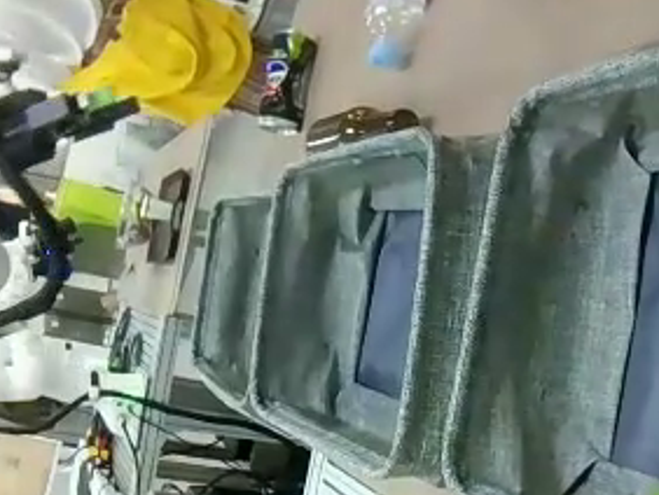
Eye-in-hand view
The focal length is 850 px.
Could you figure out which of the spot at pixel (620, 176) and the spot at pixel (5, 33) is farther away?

The spot at pixel (5, 33).

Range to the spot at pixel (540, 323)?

18.1 inches.

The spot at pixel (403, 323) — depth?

27.2 inches.

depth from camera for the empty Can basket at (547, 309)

18.1 inches.

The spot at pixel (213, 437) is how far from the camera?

105.1 inches.

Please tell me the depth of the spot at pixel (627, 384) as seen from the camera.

16.7 inches.

